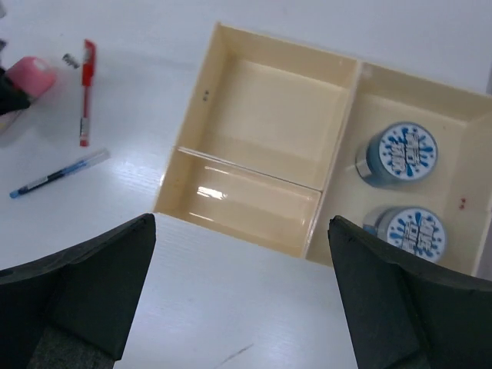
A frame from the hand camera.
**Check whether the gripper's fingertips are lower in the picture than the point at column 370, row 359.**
no

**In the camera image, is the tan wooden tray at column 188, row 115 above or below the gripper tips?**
above

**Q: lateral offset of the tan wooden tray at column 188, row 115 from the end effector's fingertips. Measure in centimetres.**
6.6 to the left

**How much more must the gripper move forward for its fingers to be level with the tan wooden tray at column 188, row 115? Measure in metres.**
0.187

